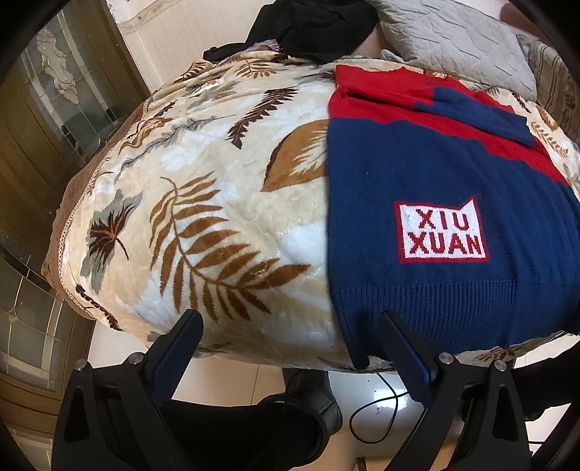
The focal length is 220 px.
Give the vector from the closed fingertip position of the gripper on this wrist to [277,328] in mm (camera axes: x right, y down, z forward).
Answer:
(-8, 24, 29)

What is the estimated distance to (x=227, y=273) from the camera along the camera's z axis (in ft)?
0.502

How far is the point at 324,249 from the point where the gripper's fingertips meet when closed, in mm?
43

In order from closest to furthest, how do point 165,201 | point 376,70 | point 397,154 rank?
point 397,154 → point 165,201 → point 376,70

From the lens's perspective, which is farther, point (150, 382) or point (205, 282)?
point (205, 282)

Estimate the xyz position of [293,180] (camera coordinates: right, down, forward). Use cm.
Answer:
(0.4, -5.5, 17.3)

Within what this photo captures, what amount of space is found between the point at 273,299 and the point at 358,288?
0.188 feet

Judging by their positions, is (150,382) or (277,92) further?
(277,92)

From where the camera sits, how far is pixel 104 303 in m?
0.202

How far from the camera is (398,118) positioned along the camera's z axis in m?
0.205

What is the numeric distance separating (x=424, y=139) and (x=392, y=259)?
14.7 cm

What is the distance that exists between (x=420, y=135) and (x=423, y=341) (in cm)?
20.8

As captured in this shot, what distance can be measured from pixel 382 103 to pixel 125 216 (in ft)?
1.143

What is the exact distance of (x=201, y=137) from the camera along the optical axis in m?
0.251

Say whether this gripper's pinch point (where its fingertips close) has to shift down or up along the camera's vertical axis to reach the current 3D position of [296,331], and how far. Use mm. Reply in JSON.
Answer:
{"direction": "down", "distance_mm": 25}

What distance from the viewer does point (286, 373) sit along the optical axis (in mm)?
463

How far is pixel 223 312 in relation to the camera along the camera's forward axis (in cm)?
16.5

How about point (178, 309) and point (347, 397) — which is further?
point (347, 397)

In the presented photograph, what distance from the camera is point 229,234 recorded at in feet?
0.514

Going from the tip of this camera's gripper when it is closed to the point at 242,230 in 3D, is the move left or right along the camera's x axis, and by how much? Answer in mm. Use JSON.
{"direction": "left", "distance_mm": 33}

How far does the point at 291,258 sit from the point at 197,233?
3.07 inches

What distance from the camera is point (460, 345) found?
110 millimetres

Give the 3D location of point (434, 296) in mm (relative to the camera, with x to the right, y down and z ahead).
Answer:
(89, 29, 113)

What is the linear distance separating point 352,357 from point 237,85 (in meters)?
0.524

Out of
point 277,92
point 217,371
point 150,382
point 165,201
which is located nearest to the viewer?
point 150,382

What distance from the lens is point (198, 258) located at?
0.158 m

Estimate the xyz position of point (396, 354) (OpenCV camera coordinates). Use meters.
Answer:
(0.046, 0.045, 0.080)
